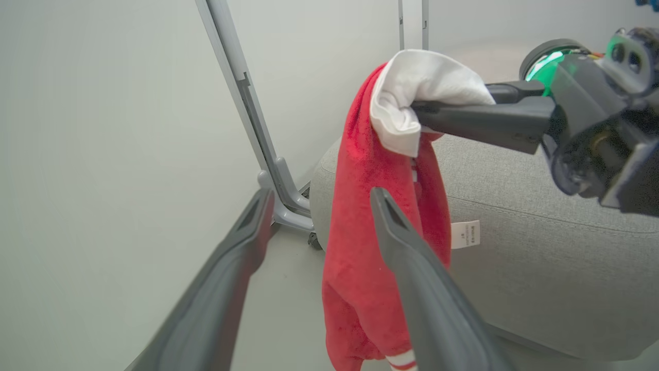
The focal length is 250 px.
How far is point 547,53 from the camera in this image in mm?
158

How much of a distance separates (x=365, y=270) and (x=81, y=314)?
1.909 ft

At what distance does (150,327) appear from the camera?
0.528 m

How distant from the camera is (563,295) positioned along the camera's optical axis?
0.294m

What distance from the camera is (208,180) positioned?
59.5 cm

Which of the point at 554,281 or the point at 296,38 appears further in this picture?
the point at 296,38

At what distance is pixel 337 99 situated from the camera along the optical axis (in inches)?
39.11

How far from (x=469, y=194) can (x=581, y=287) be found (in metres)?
0.161

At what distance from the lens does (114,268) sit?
1.502ft

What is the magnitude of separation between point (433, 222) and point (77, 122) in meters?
0.537

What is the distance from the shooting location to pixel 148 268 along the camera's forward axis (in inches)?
20.05

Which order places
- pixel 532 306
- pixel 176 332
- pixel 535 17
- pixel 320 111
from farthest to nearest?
pixel 535 17, pixel 320 111, pixel 532 306, pixel 176 332

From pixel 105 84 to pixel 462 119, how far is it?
0.543 meters

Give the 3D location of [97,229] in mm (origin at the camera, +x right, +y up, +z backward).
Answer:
(-413, -93, -429)

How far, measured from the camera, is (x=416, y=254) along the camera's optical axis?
0.232ft

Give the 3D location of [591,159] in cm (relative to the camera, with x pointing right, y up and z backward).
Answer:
(11.3, 0.8, -10.3)

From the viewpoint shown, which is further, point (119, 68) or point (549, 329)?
point (119, 68)

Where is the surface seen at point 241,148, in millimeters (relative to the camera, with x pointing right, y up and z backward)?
(-233, 76, -661)

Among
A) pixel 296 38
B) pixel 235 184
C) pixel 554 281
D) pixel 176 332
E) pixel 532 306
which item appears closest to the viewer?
pixel 176 332

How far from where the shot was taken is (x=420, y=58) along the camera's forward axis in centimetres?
12.4

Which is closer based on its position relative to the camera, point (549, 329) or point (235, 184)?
point (549, 329)

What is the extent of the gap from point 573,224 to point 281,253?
67.9 cm

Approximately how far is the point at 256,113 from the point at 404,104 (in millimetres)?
618
